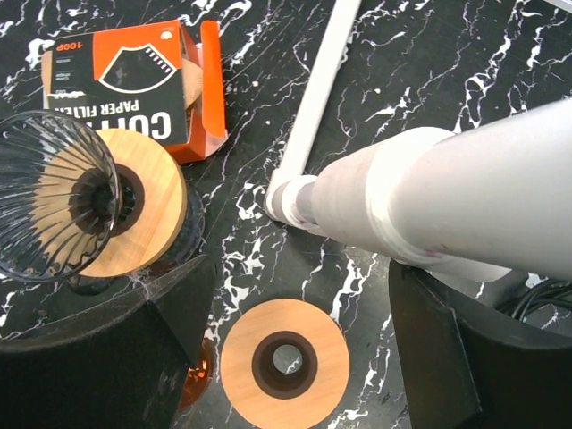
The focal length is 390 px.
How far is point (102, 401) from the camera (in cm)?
7.2
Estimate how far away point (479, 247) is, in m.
0.090
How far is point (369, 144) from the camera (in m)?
0.419
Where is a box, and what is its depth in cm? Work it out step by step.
Pixel: (130, 78)
Edge pixels: (44, 103), (223, 88)
Apparent size = sqrt((223 - 44)^2 + (103 - 88)^2) = 180 px
Physical size ≈ 17.0 cm
Depth = focal length * physical size / apparent size = 390 * 17.0 / 180 = 36.8 cm
